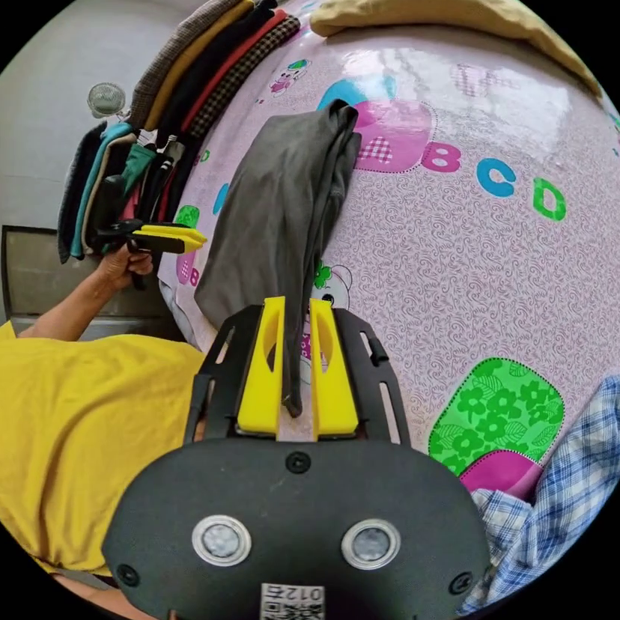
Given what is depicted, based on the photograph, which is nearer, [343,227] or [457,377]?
[457,377]

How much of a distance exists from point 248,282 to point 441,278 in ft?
0.852

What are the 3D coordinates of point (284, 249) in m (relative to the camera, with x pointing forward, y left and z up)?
(0.271, 0.033, 0.081)

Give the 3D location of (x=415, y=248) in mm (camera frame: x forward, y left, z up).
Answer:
(212, -118, 67)

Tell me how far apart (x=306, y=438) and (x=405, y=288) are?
0.789ft

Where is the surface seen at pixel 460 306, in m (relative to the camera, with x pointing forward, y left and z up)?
(0.185, -0.156, 0.001)

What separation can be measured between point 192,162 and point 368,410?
36.98 inches

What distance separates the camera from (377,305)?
0.777ft

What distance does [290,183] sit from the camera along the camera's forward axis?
9.68 inches

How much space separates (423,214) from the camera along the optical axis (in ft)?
0.670

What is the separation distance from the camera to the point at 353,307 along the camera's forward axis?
253 millimetres

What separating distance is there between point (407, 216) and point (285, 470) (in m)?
0.256

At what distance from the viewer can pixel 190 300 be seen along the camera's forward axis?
49.5 cm

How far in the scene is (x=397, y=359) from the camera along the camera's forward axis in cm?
22.2

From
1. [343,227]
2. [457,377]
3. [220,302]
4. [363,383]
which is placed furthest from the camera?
[220,302]

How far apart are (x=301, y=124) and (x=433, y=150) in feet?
0.663

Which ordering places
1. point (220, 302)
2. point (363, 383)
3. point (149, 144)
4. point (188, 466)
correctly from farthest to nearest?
1. point (149, 144)
2. point (220, 302)
3. point (363, 383)
4. point (188, 466)

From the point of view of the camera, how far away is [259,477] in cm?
4.1

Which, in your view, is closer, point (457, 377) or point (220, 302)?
point (457, 377)

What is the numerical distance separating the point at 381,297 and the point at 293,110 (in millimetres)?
428

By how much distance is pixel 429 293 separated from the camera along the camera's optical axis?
0.205 metres

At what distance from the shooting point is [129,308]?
224.6 cm

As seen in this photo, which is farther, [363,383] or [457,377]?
[457,377]
